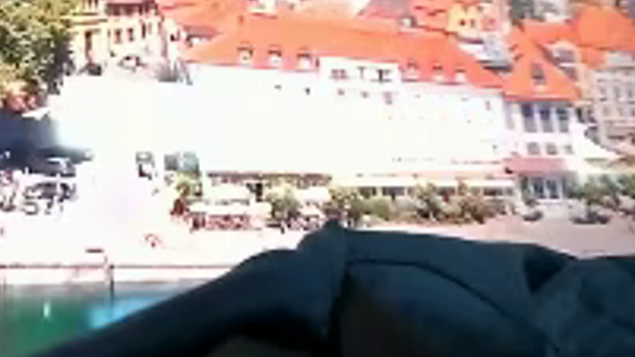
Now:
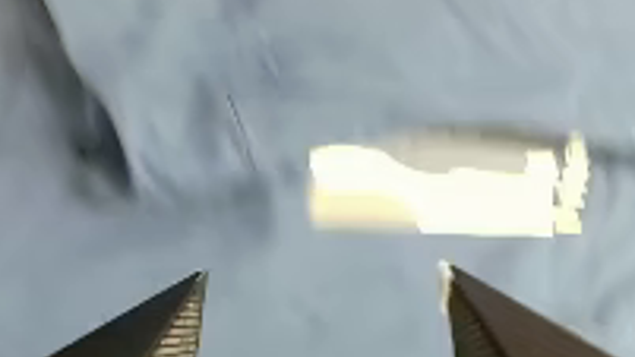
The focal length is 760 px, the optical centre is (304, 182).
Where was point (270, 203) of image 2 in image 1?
out of view
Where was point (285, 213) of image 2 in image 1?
out of view
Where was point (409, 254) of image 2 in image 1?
out of view
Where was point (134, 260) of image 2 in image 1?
out of view
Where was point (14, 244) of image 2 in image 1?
out of view
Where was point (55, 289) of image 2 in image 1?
out of view
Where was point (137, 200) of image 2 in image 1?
out of view
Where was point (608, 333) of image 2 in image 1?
out of view
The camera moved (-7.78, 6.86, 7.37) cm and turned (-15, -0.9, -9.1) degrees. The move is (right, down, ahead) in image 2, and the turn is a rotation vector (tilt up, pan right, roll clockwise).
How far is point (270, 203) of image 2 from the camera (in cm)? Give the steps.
In image 1: out of view, so can't triangulate
Estimated depth ≈ 31.9 cm
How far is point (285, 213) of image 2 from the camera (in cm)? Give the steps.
In image 1: out of view, so can't triangulate
Estimated depth ≈ 32.2 cm
